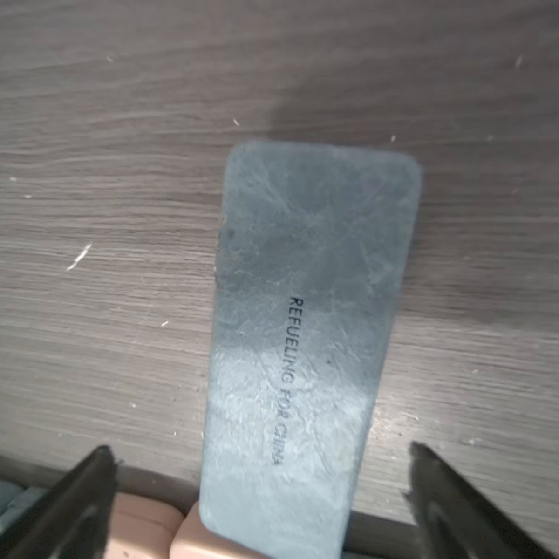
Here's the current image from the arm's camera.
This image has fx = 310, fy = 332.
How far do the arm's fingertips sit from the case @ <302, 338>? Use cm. 3.5 cm.
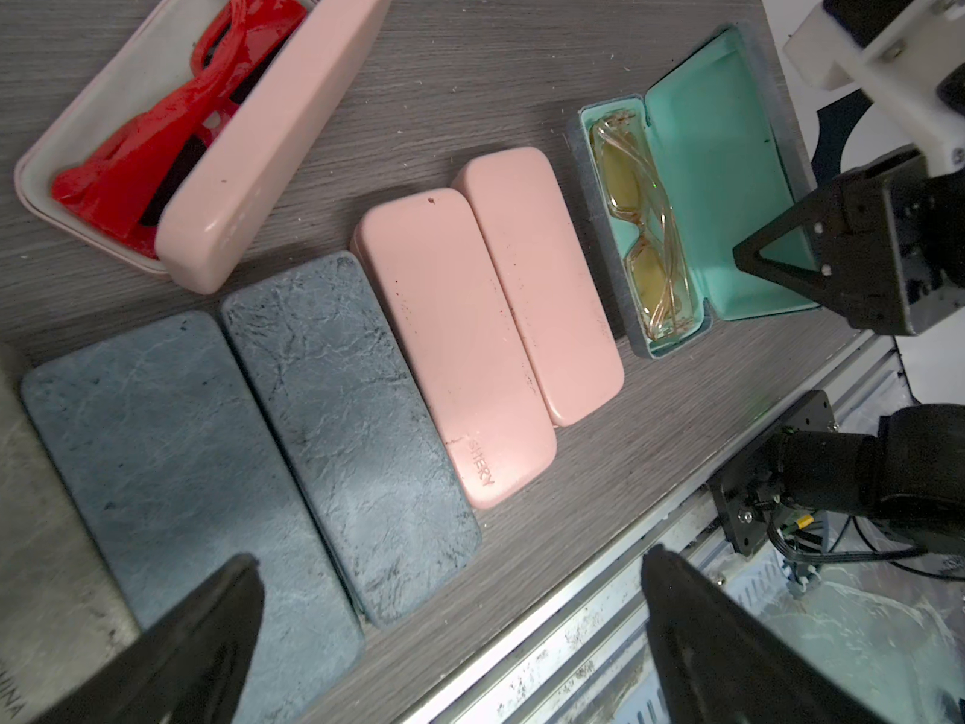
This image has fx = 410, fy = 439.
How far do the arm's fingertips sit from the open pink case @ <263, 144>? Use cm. 13.7 cm.
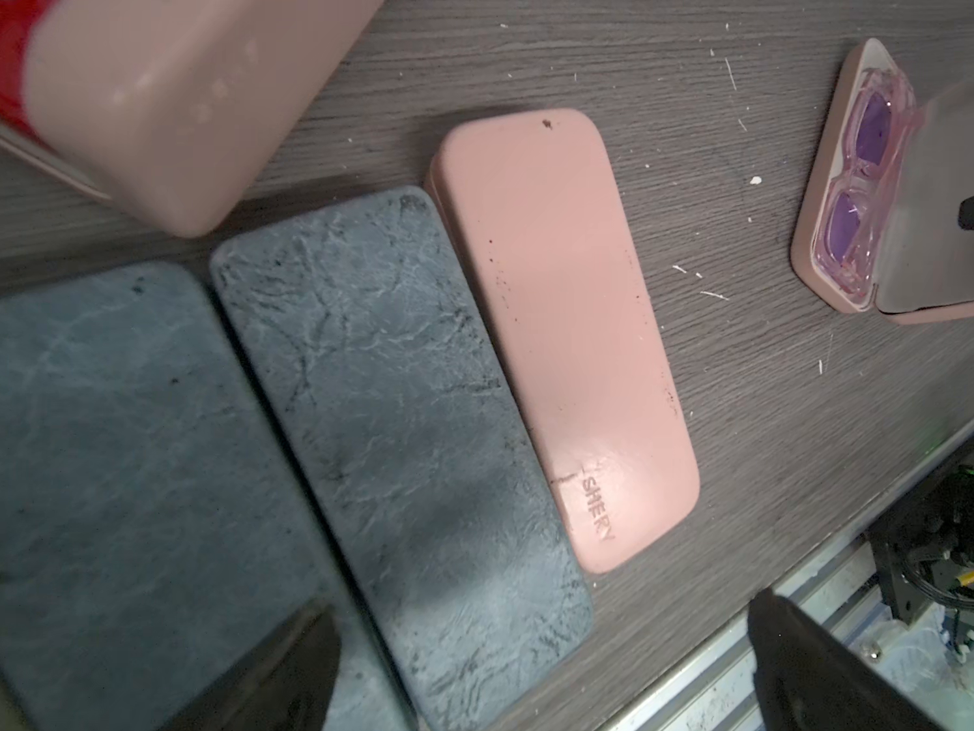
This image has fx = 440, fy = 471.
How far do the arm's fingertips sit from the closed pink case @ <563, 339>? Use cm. 9.0 cm.
